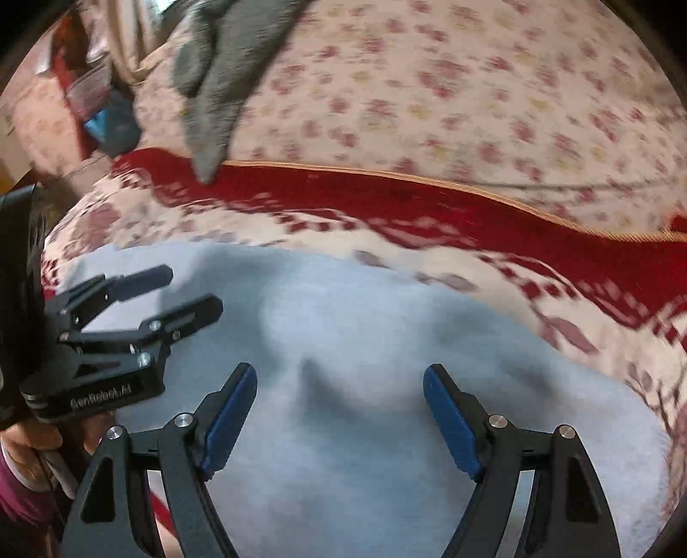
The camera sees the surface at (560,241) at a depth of 24.3 centimeters.
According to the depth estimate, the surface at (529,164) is 23.9 centimeters from the camera.
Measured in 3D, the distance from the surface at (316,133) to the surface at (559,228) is 37.2 centimeters.
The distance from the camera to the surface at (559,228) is 24.7 centimeters.
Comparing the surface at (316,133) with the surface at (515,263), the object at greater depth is the surface at (316,133).
